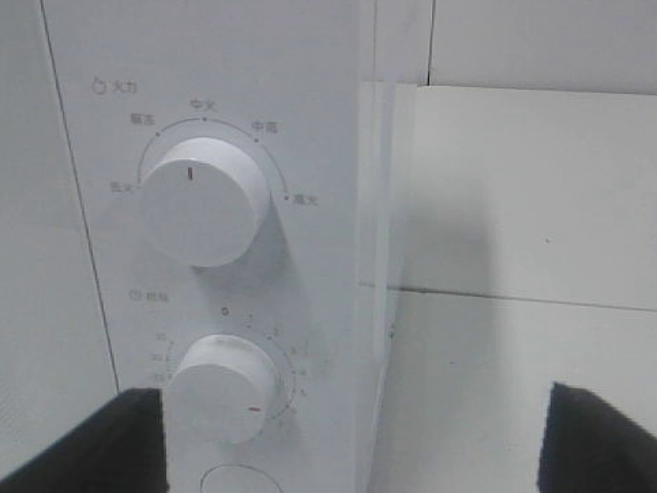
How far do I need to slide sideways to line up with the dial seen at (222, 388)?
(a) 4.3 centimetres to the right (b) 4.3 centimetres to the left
b
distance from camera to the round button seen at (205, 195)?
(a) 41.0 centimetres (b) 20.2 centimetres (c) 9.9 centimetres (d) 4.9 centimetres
b
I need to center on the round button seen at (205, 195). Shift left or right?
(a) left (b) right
a
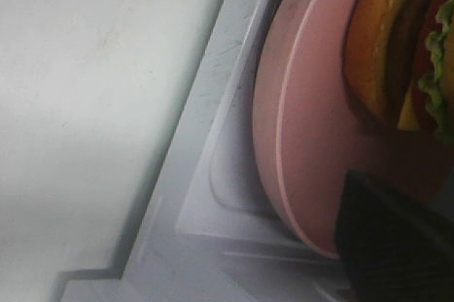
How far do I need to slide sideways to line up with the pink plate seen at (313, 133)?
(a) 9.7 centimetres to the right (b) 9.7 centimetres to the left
a
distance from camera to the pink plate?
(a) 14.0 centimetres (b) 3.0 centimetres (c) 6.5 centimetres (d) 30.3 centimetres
d
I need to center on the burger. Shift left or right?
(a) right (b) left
a
